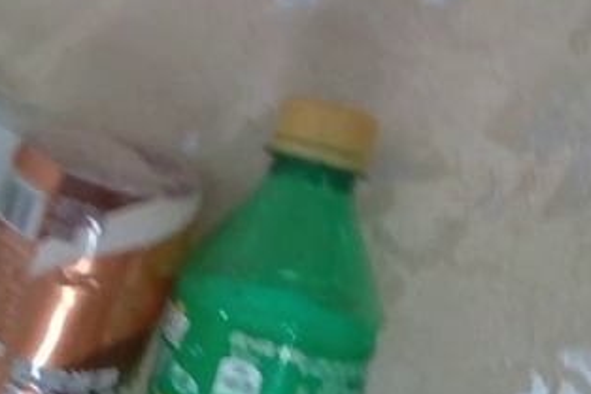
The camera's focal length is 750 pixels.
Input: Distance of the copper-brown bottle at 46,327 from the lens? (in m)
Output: 0.20 meters
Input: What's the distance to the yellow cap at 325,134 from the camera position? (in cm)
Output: 21 centimeters
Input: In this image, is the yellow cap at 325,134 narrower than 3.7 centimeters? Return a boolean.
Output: true
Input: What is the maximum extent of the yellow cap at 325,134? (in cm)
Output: 3 centimeters
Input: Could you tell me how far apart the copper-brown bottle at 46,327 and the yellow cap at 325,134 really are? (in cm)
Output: 9 centimeters
